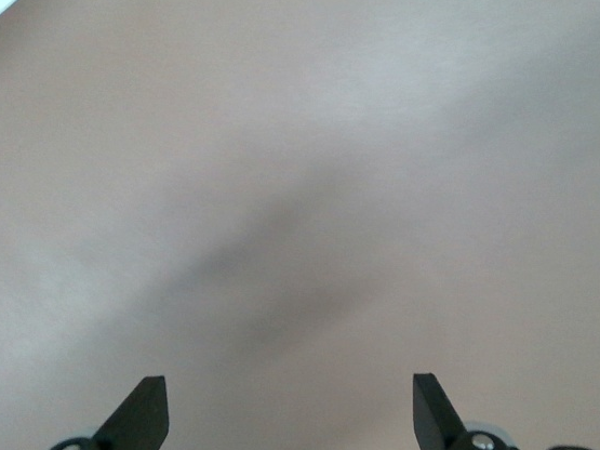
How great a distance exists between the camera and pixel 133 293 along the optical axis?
0.384 metres

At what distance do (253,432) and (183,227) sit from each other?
0.686 ft

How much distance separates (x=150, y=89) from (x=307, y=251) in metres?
0.184

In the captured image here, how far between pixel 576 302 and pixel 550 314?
0.077 ft

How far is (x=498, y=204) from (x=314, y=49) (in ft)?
0.636

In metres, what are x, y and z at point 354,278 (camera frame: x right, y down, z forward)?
(0.047, 0.046, 0.361)

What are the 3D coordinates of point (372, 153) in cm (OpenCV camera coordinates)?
(5.9, -5.8, 33.7)

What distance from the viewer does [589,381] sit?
35.9cm

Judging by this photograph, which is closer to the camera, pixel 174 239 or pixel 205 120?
pixel 205 120

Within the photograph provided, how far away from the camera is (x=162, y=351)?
0.393 m

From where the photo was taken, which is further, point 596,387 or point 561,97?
point 596,387

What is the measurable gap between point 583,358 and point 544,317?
5.4cm

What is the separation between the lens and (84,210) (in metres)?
0.371

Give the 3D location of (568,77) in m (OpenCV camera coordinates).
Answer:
(0.206, -0.113, 0.310)

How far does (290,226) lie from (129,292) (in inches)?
6.32

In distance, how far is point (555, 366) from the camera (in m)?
0.360

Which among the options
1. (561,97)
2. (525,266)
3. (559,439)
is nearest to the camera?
(561,97)

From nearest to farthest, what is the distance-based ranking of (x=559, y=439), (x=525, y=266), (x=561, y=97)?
(x=561, y=97), (x=525, y=266), (x=559, y=439)

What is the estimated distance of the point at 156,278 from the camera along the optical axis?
0.378m

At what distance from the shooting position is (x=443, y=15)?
31.0cm

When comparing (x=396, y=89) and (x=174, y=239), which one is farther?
(x=174, y=239)

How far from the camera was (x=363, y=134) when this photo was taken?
33.5cm

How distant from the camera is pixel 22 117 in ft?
1.178
